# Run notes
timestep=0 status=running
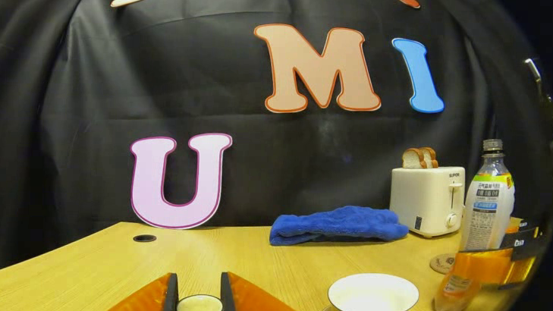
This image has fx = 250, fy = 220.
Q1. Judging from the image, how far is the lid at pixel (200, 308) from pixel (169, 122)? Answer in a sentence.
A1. The direct distance between the lid at pixel (200, 308) and pixel (169, 122) works out to 73 cm.

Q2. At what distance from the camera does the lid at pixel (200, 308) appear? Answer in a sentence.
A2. The distance between the lens and the lid at pixel (200, 308) is 7 cm.

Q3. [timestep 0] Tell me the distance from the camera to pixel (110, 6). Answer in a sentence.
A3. Pixel (110, 6) appears at a camera distance of 67 cm.

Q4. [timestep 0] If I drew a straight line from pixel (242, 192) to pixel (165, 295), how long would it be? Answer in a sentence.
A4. The straight-line distance between pixel (242, 192) and pixel (165, 295) is 65 cm.

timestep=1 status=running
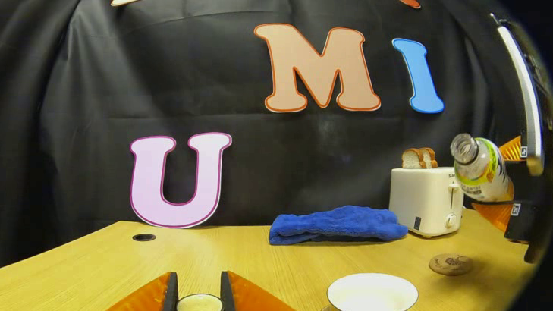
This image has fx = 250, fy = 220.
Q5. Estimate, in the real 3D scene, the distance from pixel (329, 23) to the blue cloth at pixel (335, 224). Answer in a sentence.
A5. distance from pixel (329, 23) to the blue cloth at pixel (335, 224) is roughly 71 cm

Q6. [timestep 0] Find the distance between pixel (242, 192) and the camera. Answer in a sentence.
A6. Pixel (242, 192) sits 72 cm from the camera.

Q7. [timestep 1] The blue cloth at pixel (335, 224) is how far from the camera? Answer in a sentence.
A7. Seen from the camera, the blue cloth at pixel (335, 224) lies at a depth of 50 cm.

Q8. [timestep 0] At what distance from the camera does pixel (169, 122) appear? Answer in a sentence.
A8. The distance between the lens and pixel (169, 122) is 70 cm.

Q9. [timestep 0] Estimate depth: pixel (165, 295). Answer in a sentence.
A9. Pixel (165, 295) sits 7 cm from the camera.

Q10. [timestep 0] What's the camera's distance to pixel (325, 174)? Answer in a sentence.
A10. Pixel (325, 174) lies at roughly 74 cm from the camera.

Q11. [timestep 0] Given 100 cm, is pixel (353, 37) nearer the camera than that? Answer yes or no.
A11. Yes.

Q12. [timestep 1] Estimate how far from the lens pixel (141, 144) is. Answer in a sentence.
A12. Pixel (141, 144) is at a depth of 68 cm.

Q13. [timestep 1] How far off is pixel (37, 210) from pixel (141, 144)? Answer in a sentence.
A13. From pixel (141, 144) to pixel (37, 210) it is 44 cm.

